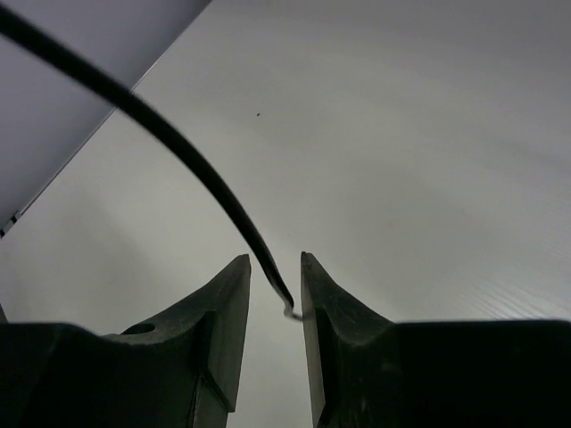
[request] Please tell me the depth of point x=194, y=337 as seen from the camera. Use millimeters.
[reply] The depth is 68 mm.
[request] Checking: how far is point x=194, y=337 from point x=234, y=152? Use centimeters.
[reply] 39.0 cm
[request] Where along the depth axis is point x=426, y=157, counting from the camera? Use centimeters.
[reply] Estimated at 33.5 cm.
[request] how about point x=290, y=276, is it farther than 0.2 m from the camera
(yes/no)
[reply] yes
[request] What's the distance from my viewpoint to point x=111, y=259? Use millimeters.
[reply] Somewhere near 447 mm.
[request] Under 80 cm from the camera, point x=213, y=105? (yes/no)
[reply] yes
